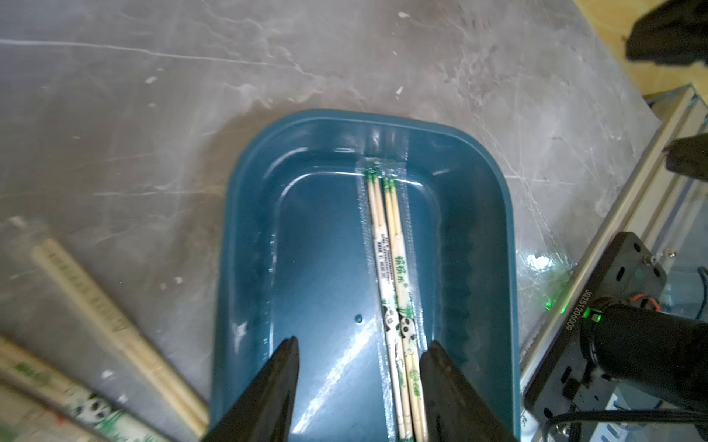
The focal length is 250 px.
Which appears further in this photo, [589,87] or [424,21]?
[589,87]

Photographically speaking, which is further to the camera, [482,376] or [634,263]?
[634,263]

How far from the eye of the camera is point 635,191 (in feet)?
0.866

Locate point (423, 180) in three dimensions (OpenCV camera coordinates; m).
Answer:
(0.056, -0.027, 0.200)

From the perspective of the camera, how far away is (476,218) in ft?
0.547

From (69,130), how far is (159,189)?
0.062m

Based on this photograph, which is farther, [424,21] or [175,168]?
[424,21]

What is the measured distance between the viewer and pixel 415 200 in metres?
0.202

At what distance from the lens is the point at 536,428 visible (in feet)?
0.694

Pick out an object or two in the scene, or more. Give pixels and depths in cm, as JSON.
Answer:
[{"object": "dark teal plastic tray", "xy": [245, 245], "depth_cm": 14.0}]

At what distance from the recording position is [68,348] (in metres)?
0.149

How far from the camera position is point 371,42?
0.684ft

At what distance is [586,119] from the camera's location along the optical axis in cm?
25.8

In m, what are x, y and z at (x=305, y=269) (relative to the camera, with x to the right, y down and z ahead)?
(-0.036, 0.037, 0.181)

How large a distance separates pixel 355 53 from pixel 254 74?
82 mm

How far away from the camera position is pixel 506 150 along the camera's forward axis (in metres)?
0.232

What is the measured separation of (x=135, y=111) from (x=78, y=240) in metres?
0.084

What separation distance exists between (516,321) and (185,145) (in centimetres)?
23.3
